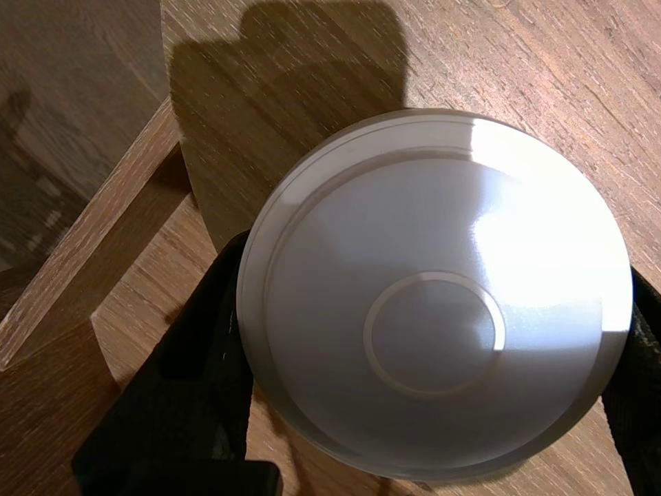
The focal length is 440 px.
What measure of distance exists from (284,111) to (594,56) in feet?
0.289

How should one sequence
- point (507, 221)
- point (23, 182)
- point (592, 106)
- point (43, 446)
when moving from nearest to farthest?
point (507, 221) → point (592, 106) → point (43, 446) → point (23, 182)

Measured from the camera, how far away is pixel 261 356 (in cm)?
8.5

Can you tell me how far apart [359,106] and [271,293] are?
71 mm

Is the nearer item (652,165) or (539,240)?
(539,240)

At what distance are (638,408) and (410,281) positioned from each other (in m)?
0.047

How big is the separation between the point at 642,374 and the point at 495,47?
9.2 centimetres

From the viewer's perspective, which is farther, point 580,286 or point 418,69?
point 418,69

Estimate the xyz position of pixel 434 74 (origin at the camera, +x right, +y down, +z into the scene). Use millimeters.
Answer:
(29, -49, 124)

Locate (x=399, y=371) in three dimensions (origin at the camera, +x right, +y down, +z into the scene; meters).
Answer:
(0.012, 0.022, 0.078)

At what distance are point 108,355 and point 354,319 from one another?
0.256 meters

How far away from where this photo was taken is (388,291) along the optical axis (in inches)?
2.94

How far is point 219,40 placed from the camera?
0.422 feet

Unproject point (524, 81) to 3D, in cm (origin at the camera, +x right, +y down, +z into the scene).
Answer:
(5.5, -4.7, 12.1)

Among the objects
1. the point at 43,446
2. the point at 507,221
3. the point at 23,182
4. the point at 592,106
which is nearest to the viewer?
the point at 507,221

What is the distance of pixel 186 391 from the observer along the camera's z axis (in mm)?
71

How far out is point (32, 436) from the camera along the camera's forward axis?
0.228 meters

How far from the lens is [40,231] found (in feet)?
2.812

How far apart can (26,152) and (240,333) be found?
0.930 metres

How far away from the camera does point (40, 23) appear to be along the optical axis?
781 mm

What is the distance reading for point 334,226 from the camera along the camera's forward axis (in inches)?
2.96

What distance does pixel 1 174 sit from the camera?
844mm

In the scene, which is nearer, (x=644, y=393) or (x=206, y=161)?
(x=644, y=393)
